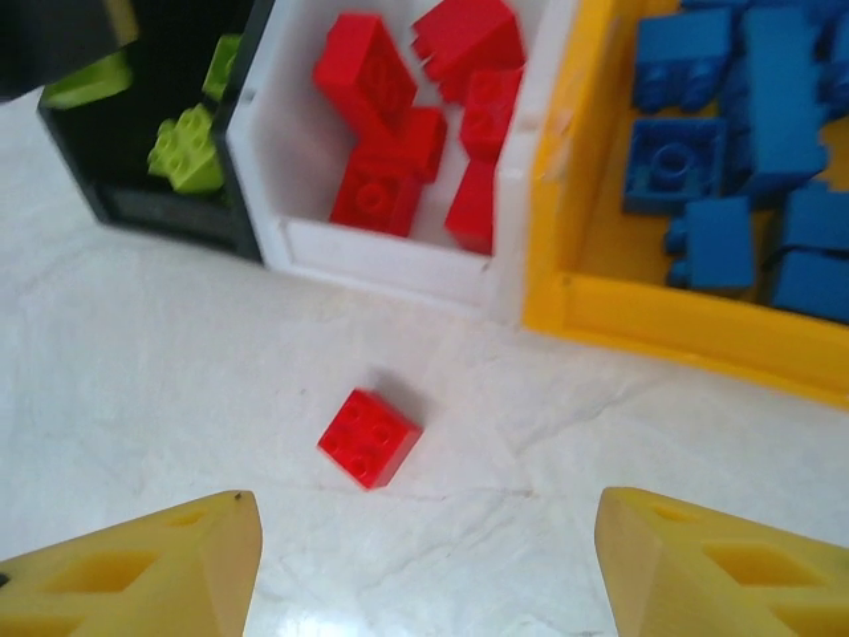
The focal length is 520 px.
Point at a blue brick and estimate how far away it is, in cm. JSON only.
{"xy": [714, 239], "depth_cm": 17.5}
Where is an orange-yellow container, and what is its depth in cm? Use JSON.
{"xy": [597, 259], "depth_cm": 21.8}
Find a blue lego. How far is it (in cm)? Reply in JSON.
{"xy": [677, 155], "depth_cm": 19.5}
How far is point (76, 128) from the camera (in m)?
0.257
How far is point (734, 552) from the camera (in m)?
0.069
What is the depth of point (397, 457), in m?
0.222
